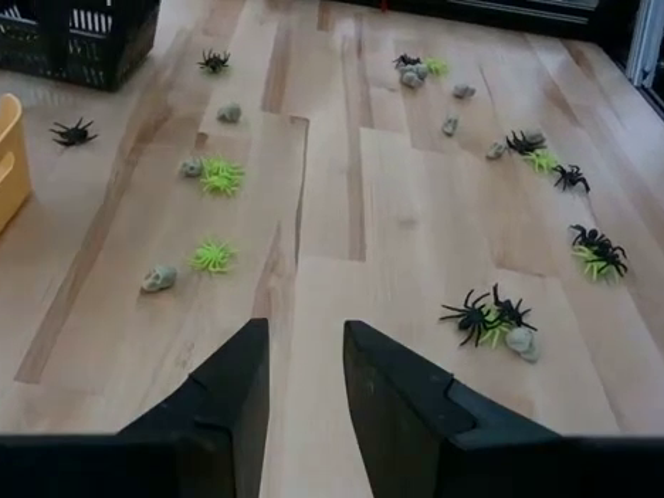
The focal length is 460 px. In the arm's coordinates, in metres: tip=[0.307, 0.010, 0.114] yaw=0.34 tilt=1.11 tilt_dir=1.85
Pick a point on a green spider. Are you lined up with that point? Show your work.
Green spider: at (213, 254)
Where the gripper would land if it went straight down: (259, 495)
Gap right in the image ≈ -0.029 m
Gap up in the image ≈ 0.133 m
Image right, in the arm's axes = (cos(yaw), sin(yaw)) = (cos(0.34), sin(0.34)) = (0.943, 0.333)
Image up, in the arm's axes = (-sin(yaw), cos(yaw)) = (-0.333, 0.943)
Move = gap right · image right + gap up · image up = -0.029 · (0.943, 0.333) + 0.133 · (-0.333, 0.943) = (-0.072, 0.116) m
New position = tip + move = (0.307, 0.010) + (-0.072, 0.116) = (0.235, 0.126) m
Distance to move = √((-0.072)² + 0.116²) = 0.137 m
Lined up (within 0.02 m)? 0.137 ≥ 0.02, so no
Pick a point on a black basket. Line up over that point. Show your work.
Black basket: at (84, 51)
Where the gripper would land if it went straight down: (259, 495)
Gap right in the image ≈ -0.144 m
Gap up in the image ≈ 0.301 m
Image right, in the arm's axes = (cos(yaw), sin(yaw)) = (cos(0.34), sin(0.34)) = (0.943, 0.333)
Image up, in the arm's axes = (-sin(yaw), cos(yaw)) = (-0.333, 0.943)
Move = gap right · image right + gap up · image up = -0.144 · (0.943, 0.333) + 0.301 · (-0.333, 0.943) = (-0.236, 0.236) m
New position = tip + move = (0.307, 0.010) + (-0.236, 0.236) = (0.071, 0.246) m
Distance to move = √((-0.236)² + 0.236²) = 0.334 m
Lined up before the move (within 0.02 m)? 0.334 ≥ 0.02, so no
